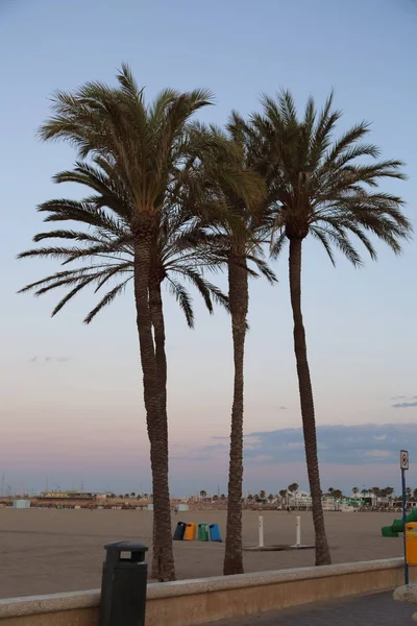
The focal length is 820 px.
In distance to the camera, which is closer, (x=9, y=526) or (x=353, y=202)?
(x=353, y=202)

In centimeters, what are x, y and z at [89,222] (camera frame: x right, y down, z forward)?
(-321, -243, 2214)

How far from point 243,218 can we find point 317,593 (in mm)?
10834

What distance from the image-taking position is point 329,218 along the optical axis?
24047mm

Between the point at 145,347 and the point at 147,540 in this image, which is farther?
the point at 147,540

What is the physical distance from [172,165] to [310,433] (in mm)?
8675

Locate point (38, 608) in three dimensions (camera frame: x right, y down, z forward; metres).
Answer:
(-1.99, 3.45, 9.60)

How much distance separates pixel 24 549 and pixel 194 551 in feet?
21.4

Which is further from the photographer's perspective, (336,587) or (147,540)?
(147,540)

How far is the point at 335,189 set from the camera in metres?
23.3

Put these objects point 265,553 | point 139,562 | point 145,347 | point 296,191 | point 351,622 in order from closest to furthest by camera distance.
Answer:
1. point 139,562
2. point 351,622
3. point 145,347
4. point 296,191
5. point 265,553

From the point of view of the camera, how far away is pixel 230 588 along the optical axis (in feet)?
41.9

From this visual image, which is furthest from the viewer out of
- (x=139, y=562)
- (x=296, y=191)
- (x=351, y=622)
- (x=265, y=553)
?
(x=265, y=553)

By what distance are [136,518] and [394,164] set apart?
54212mm

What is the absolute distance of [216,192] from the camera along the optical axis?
70.2 ft

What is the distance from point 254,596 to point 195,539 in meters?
24.8

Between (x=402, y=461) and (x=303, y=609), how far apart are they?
4.13 metres

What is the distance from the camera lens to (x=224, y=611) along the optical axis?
12586mm

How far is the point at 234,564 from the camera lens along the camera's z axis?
20875 mm

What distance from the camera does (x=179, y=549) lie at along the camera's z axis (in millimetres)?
31594

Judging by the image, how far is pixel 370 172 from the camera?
23.8 m

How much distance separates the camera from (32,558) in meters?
26.9

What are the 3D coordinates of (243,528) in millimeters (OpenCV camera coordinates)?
(2097, 12926, 49406)
